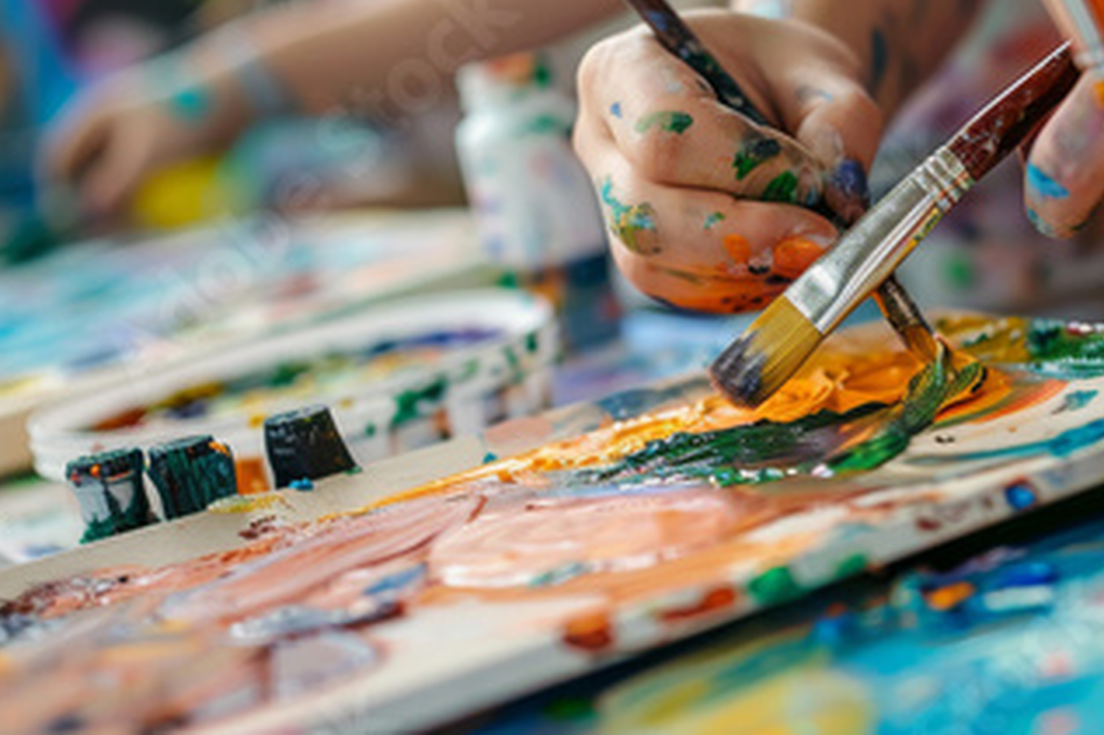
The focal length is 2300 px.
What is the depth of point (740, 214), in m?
0.666
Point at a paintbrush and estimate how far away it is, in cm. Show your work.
Pixel: (886, 235)
Endpoints: (722, 391), (1070, 57)
Apparent size = sqrt((1070 - 722)^2 + (391 - 57)^2) = 482 px
Physical size: about 13.1 cm
Depth = focal length * physical size / apparent size = 2300 * 13.1 / 482 = 62.5 cm
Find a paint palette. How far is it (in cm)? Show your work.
Pixel: (343, 374)
Endpoints: (29, 430), (552, 346)
Apparent size = sqrt((552 - 29)^2 + (430 - 346)^2) = 530 px
Physical size: about 19.1 cm
Depth = focal length * physical size / apparent size = 2300 * 19.1 / 530 = 82.9 cm
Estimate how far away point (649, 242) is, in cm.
68.8
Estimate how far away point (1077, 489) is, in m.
0.540
